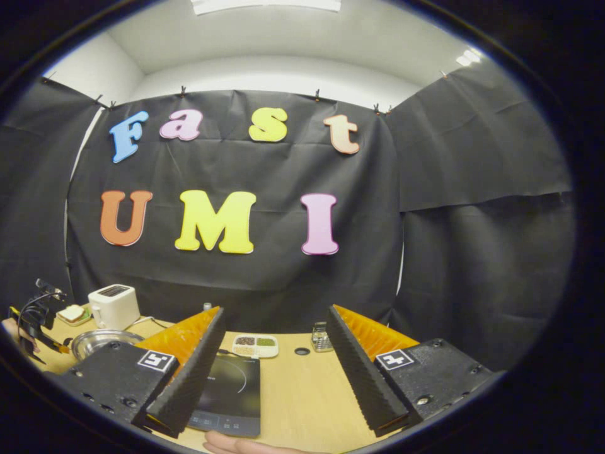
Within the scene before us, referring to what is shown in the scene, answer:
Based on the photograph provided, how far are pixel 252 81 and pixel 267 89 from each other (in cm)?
14.7

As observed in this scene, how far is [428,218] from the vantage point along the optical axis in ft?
2.550

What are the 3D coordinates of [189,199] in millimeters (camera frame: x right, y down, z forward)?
(-515, -148, 820)

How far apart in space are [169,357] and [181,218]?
0.909m

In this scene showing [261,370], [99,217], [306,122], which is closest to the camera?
[261,370]

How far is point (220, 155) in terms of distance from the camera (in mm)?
888

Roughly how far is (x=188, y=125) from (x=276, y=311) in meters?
1.175

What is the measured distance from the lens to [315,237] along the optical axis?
890 millimetres

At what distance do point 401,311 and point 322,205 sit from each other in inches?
27.91

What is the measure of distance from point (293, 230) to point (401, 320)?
2.408ft

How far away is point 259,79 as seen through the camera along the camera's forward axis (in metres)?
1.021

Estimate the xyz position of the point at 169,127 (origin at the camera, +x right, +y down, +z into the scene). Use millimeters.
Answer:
(-685, -630, 790)

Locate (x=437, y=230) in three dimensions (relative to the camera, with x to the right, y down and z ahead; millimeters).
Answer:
(581, 12, 725)

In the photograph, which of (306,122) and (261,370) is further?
(306,122)

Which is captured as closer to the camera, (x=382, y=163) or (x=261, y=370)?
(x=261, y=370)

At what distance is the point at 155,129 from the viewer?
758 mm

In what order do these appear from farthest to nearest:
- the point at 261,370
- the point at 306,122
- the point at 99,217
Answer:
the point at 306,122 > the point at 99,217 > the point at 261,370

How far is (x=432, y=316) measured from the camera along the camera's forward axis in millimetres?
639

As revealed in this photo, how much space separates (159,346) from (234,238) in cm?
81.4

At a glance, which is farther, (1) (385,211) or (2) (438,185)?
(1) (385,211)

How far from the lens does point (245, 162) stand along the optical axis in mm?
906

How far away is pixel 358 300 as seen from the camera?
89.2 centimetres

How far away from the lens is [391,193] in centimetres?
97.6
